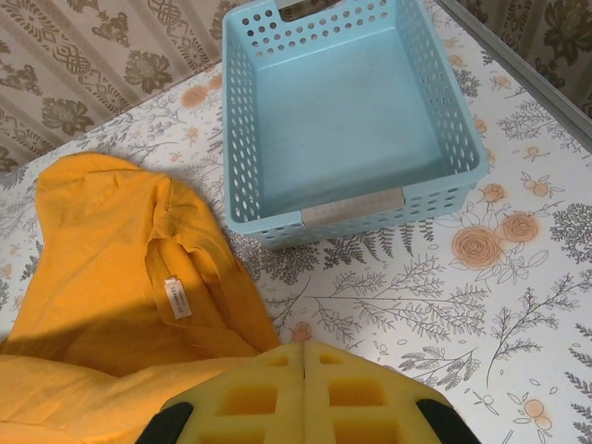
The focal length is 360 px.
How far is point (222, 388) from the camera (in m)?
0.069
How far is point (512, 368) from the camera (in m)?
0.275
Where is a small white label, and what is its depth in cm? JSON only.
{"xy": [176, 293], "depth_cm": 36.2}
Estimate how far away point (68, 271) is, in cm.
40.7
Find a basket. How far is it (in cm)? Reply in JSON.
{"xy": [352, 136], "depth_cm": 40.0}
